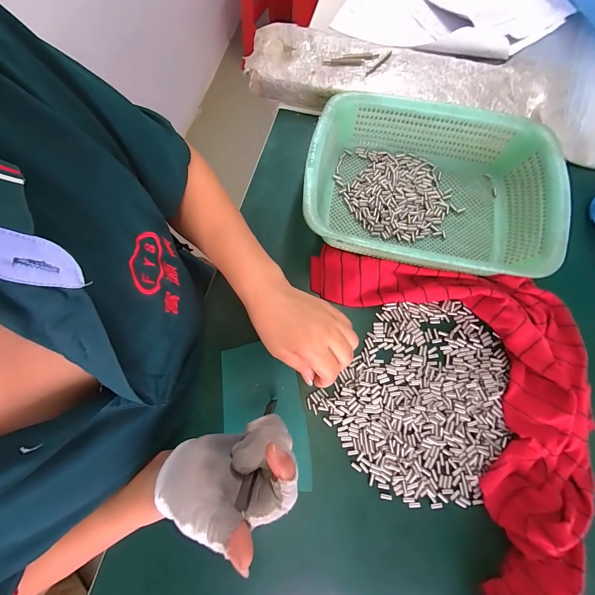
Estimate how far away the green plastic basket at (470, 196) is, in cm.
35.9
